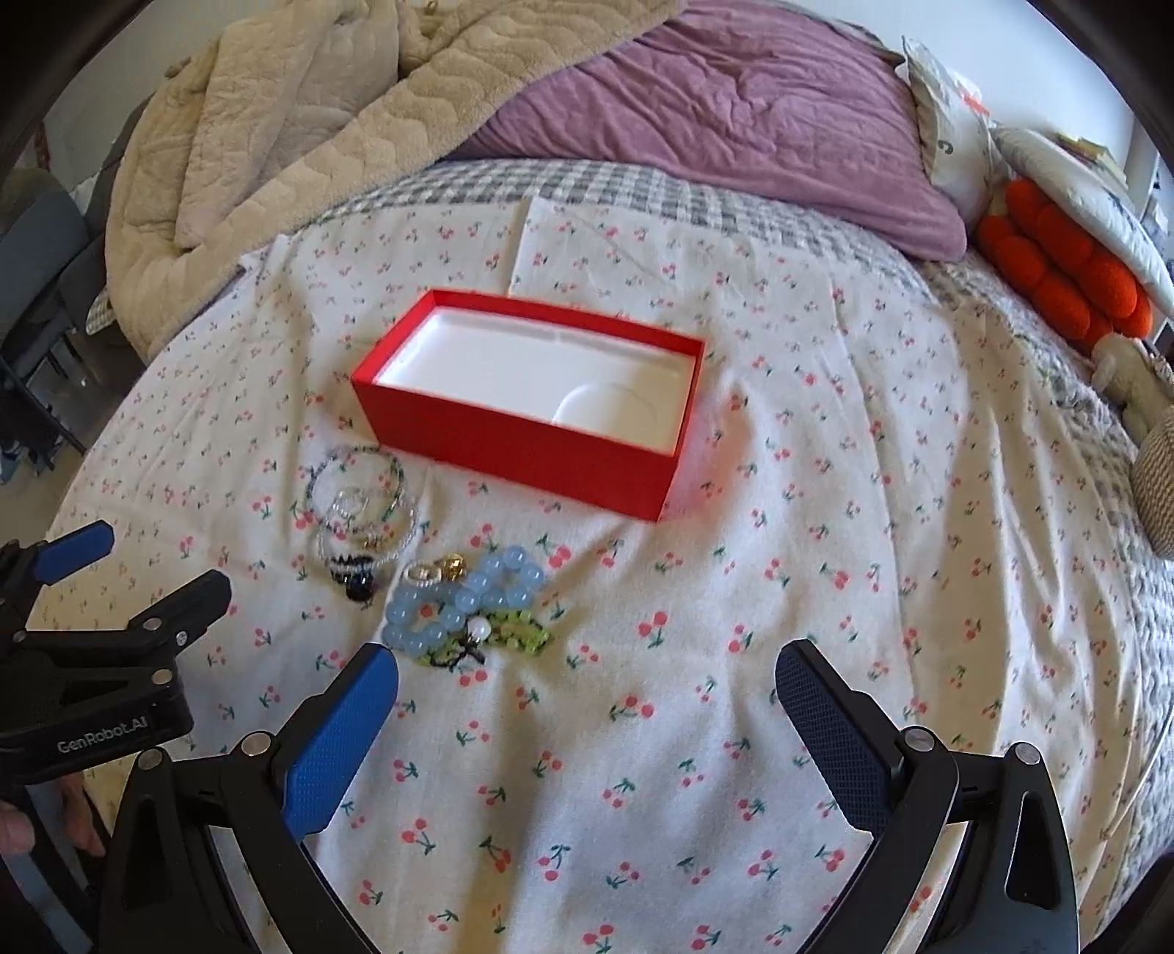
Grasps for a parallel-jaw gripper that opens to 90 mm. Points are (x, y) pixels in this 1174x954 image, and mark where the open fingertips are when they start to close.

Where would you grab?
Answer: [[376, 602], [377, 543]]

